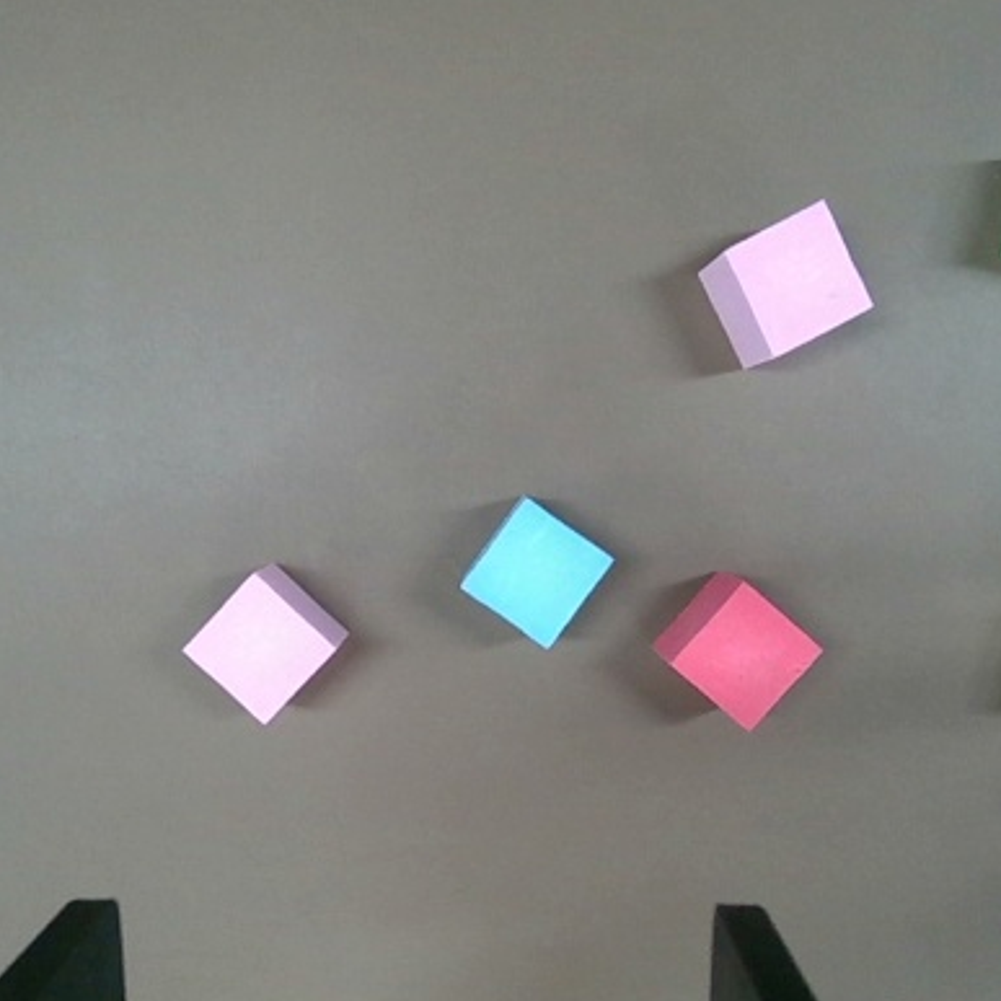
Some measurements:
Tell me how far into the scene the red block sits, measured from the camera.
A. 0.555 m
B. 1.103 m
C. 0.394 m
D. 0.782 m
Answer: A
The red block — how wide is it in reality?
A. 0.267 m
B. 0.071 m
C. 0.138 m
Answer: B
